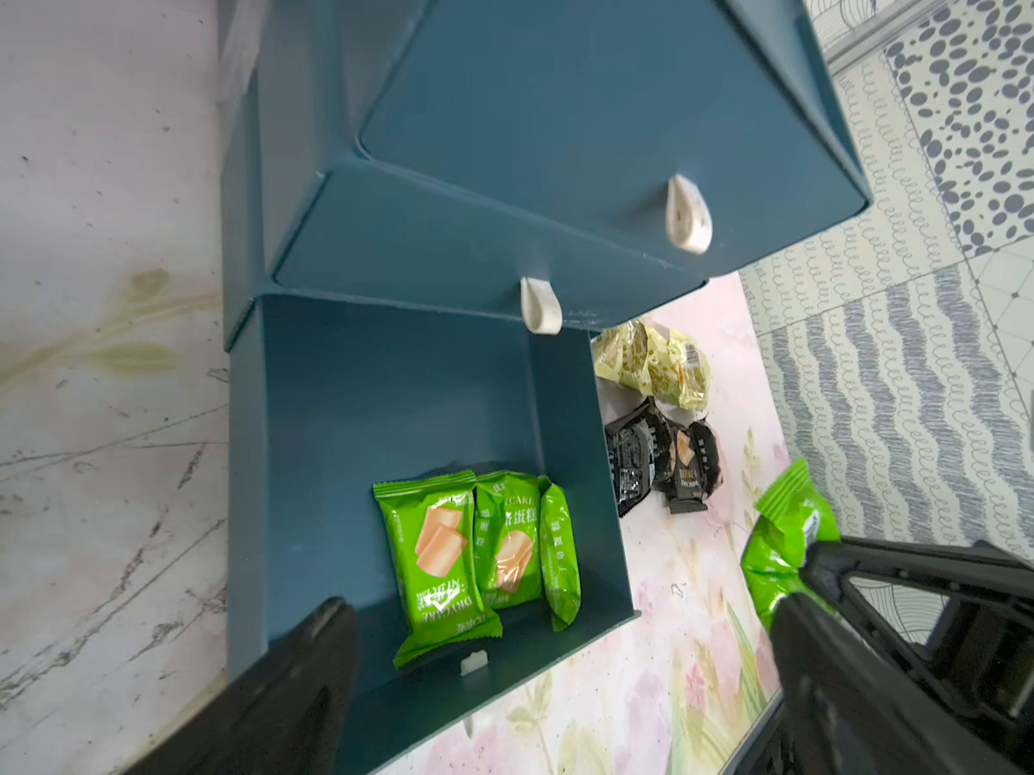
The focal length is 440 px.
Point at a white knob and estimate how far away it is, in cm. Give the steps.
Location: (687, 205)
Edges: (689, 180), (689, 252)
Apparent size = 252 − 180 = 72 px
Actual size ≈ 2.1 cm
Depth = focal length × actual size ÷ apparent size = 440 × 2.1 ÷ 72 = 12.8 cm
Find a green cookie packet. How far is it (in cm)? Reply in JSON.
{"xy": [428, 508], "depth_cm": 23.4}
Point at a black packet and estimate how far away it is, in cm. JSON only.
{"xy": [638, 435], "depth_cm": 34.6}
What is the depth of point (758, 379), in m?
0.649
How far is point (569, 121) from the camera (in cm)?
10.5
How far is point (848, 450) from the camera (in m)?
0.674
